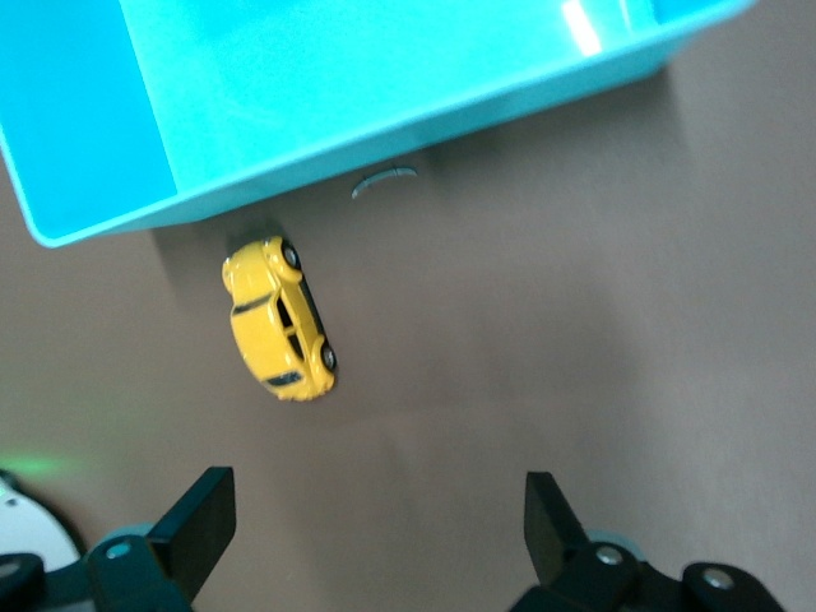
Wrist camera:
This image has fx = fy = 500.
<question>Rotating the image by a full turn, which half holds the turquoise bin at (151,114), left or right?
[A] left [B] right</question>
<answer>[A]</answer>
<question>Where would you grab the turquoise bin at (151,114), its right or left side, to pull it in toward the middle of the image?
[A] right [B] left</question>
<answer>[A]</answer>
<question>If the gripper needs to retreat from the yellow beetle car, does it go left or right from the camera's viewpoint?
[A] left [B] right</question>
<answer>[B]</answer>
